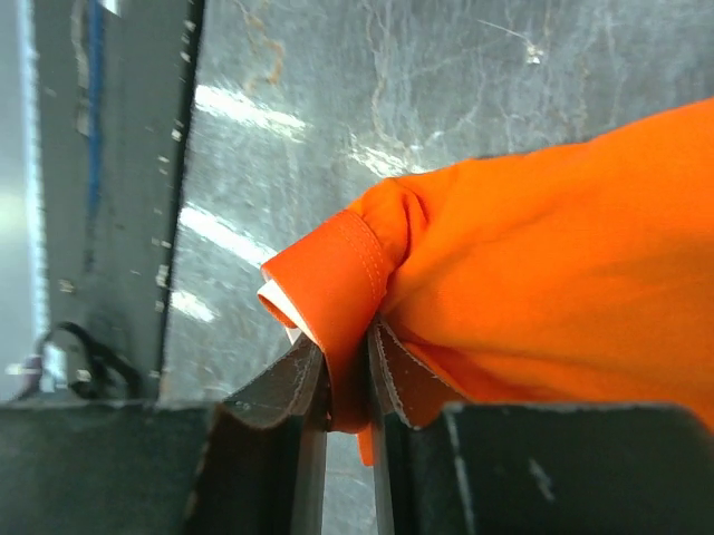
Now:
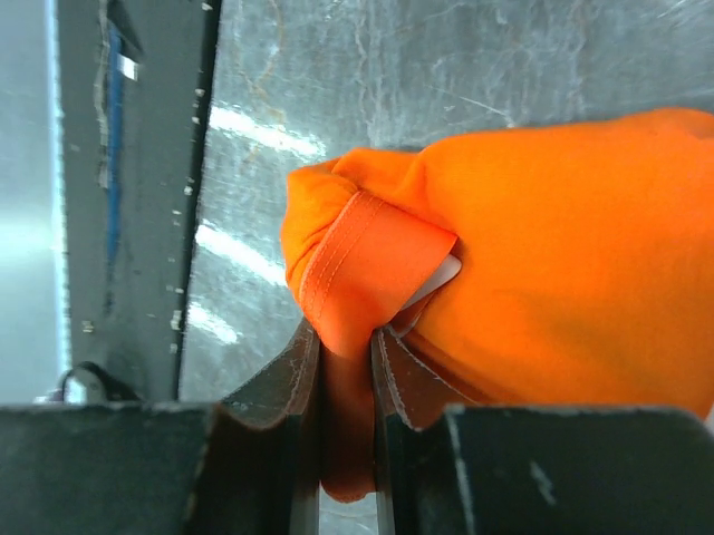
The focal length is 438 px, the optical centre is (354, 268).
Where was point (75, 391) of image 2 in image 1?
[54, 357]
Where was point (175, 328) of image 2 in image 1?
[161, 284]
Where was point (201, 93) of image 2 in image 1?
[191, 26]
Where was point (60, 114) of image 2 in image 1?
[33, 54]
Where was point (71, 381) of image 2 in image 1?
[50, 347]
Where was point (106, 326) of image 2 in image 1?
[86, 285]
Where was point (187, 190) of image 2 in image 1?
[175, 134]
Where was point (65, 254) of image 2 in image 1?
[41, 211]
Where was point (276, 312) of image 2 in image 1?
hidden
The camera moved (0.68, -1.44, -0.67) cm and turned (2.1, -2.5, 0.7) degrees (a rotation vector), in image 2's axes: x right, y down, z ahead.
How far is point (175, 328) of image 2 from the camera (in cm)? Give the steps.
Same point in image 1: (161, 284)
Lens distortion: small
Without the rotation = (161, 284) rotated by (-2.1, 2.5, -0.7) degrees = (183, 302)
Shift in y = 302 - 328 = -26 px
Pixels from centre = 302 - 268 = 34 px
Depth = (focal length * move down - pixels from centre * move ahead) / shift = (438 * (-1.44) - 34 * (-0.67)) / (-26) = (-630.72 - (-22.78)) / (-26) = -607.94 / (-26) = 23.4 cm
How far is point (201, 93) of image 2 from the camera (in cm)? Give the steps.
Same point in image 1: (191, 26)
Lens distortion: small
Without the rotation = (191, 26) rotated by (-2.1, 2.5, -0.7) degrees = (213, 52)
Shift in y = 52 - 93 = -41 px
Pixels from centre = 52 - 268 = -216 px
Depth = (focal length * move down - pixels from centre * move ahead) / shift = (438 * (-1.44) - (-216) * (-0.67)) / (-41) = (-630.72 - 144.72) / (-41) = -775.44 / (-41) = 18.9 cm
